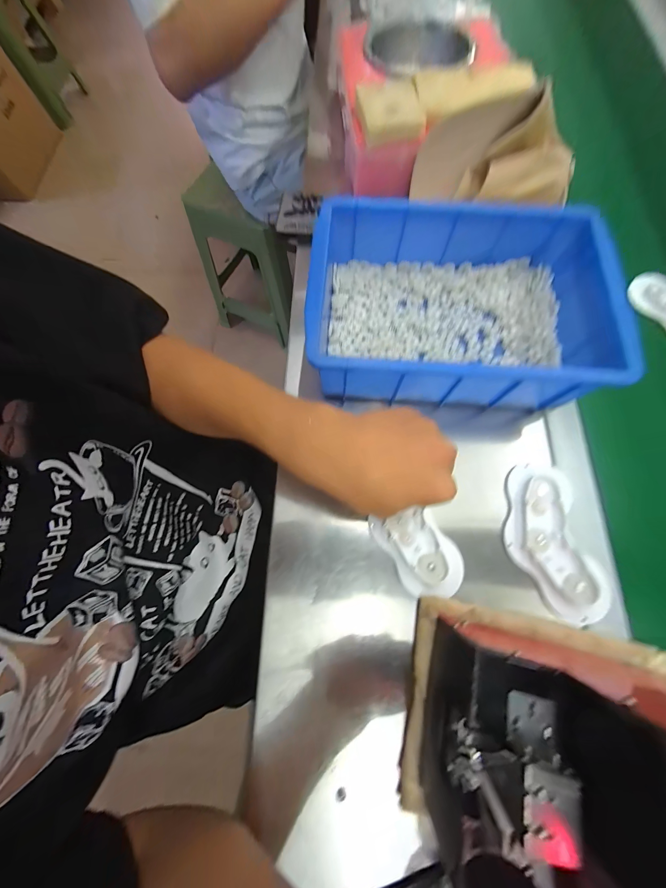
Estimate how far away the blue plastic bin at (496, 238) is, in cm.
32.0
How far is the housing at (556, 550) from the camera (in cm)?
28.8
